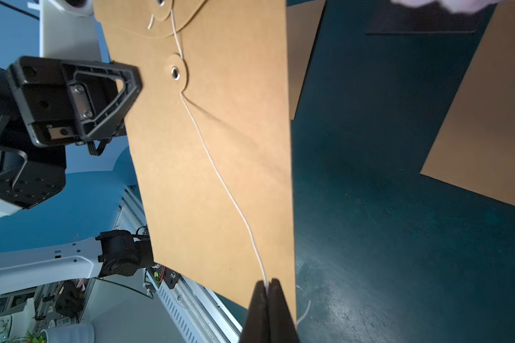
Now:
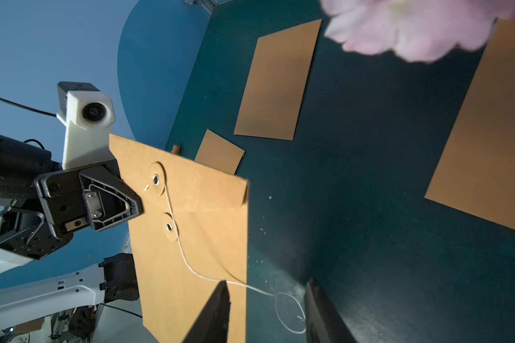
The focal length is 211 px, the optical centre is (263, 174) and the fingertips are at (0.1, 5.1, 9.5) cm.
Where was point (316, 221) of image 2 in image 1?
[315, 198]
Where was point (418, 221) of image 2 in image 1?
[413, 195]
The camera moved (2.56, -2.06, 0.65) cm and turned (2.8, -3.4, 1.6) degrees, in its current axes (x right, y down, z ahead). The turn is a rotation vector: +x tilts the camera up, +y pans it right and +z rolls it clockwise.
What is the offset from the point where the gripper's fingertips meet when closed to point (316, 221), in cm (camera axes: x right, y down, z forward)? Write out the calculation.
Match in image 1: (315, 198)
Lens distortion: small, but non-square pixels can throw off triangulation
Depth: about 34.7 cm
Right of the camera: about 8.7 cm
Down from the camera: about 7.3 cm
From the fingertips = (right, down, depth) - fingertips = (8.7, 7.3, 34.7) - (0.1, 5.1, 9.5) = (8.6, 2.2, 25.2) cm
Is that point where the fingertips would close? no
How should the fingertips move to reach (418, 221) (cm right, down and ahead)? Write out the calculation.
Match in image 1: (413, 195)
Lens distortion: small, but non-square pixels can throw off triangulation
Depth: about 26.4 cm
Right of the camera: about 19.5 cm
Down from the camera: about 5.6 cm
From the fingertips = (right, down, depth) - fingertips = (19.5, 5.6, 26.4) - (0.1, 5.1, 9.5) = (19.4, 0.5, 16.9) cm
Is that point where the fingertips would close? no
